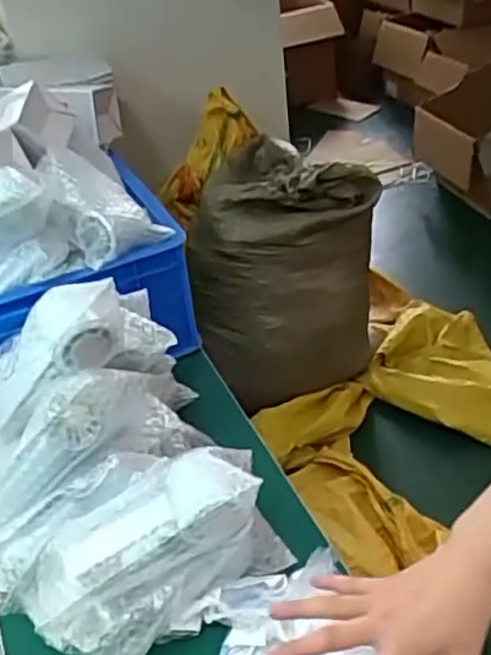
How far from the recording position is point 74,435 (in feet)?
1.969

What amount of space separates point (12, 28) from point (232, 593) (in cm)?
185.4

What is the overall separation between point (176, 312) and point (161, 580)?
1.218ft

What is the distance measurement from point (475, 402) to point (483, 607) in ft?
4.341

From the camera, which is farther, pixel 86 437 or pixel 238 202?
pixel 238 202

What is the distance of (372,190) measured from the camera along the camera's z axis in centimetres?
167.4

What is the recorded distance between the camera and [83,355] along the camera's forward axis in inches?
24.69

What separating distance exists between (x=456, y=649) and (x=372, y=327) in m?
1.603

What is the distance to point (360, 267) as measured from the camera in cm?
171.4

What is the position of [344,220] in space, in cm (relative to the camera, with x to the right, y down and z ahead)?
(23.3, -24.8, 167.1)

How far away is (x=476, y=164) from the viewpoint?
2344mm

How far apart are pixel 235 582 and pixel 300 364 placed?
119.5cm

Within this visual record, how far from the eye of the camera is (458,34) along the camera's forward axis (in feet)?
8.697

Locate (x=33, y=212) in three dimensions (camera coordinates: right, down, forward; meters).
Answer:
(-0.220, -0.119, 0.764)

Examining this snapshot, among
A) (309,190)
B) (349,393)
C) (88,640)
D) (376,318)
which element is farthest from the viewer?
(376,318)

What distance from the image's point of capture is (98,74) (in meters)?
1.796

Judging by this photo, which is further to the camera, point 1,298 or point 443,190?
point 443,190

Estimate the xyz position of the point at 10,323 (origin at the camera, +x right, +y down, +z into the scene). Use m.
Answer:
(-0.247, -0.003, 0.768)

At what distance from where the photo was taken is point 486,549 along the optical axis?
0.455 m

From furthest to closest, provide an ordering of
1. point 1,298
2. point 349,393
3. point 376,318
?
point 376,318
point 349,393
point 1,298

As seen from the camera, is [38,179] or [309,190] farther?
[309,190]

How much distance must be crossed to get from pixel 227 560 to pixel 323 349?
4.010 ft

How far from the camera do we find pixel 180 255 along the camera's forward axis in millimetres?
822
